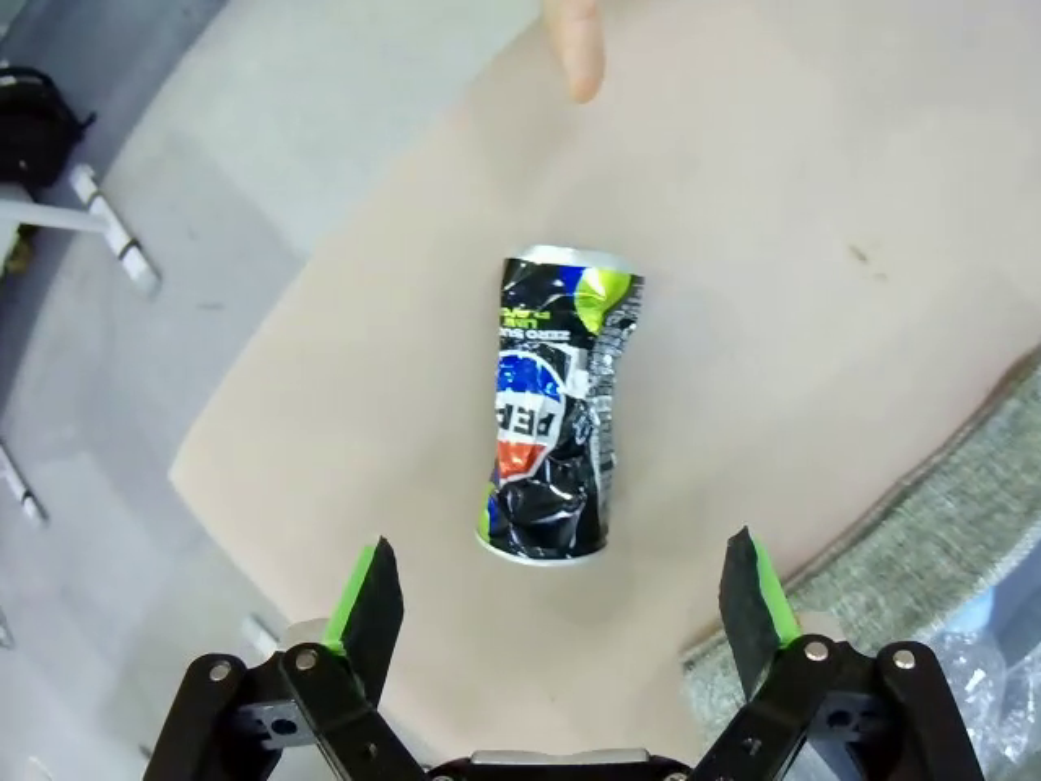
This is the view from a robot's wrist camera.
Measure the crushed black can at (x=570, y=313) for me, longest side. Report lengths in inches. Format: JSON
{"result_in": 4.3}
